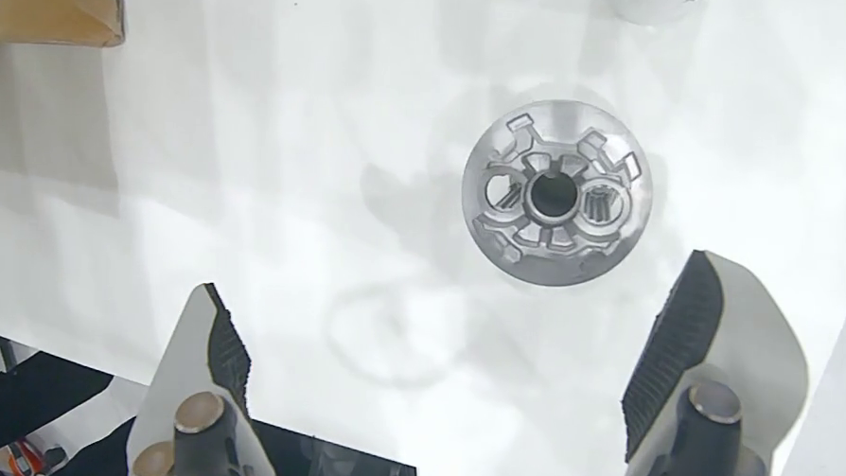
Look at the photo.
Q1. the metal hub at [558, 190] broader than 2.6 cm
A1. yes

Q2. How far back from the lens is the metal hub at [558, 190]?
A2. 13.7 cm

